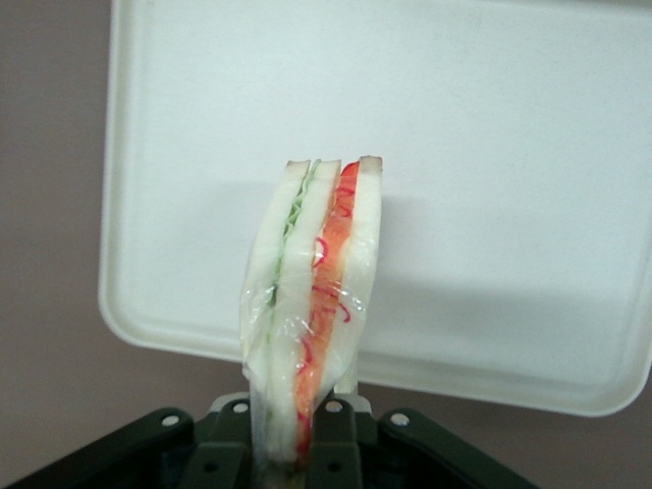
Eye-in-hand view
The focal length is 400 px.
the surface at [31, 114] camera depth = 282 mm.
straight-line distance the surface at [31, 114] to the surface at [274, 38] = 184 mm.
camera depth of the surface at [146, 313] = 293 mm.
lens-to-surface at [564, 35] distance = 243 mm.
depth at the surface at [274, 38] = 258 mm.
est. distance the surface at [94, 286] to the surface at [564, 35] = 365 mm.
